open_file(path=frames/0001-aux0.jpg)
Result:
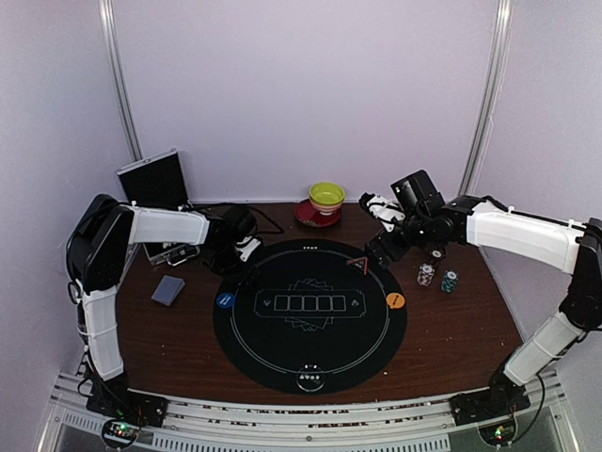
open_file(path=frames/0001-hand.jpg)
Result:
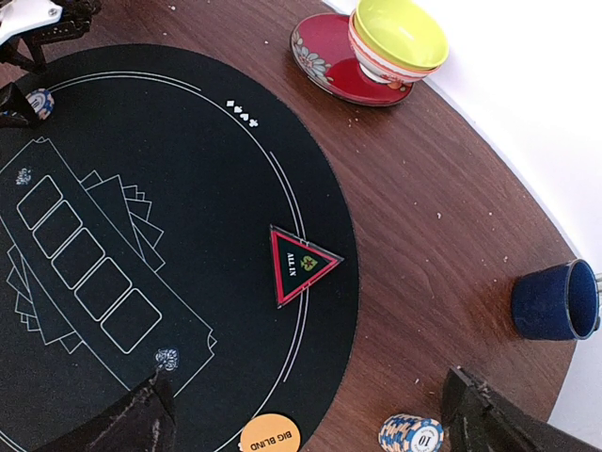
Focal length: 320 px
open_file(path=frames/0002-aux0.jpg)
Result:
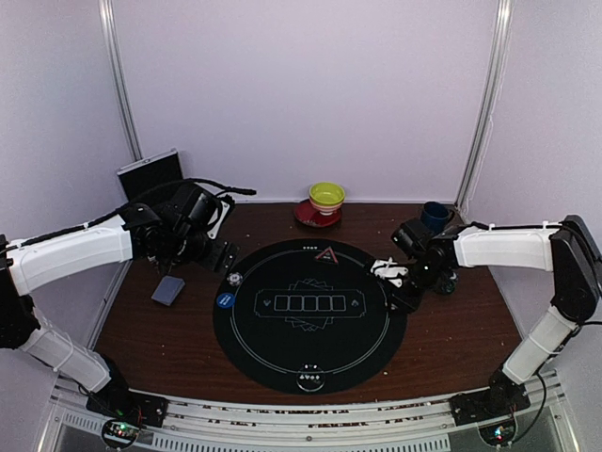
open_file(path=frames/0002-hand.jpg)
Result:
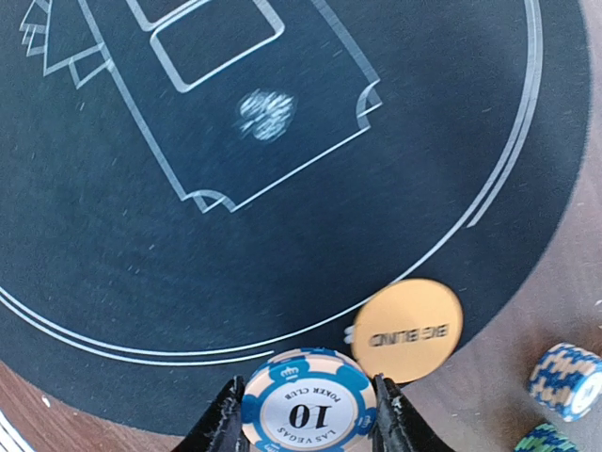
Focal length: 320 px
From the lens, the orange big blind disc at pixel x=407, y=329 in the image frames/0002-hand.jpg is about 123 mm away.
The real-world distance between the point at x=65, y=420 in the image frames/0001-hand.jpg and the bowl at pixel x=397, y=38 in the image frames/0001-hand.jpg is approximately 511 mm.
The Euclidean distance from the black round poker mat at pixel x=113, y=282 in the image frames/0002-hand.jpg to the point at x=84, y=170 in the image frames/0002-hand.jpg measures 49 mm.
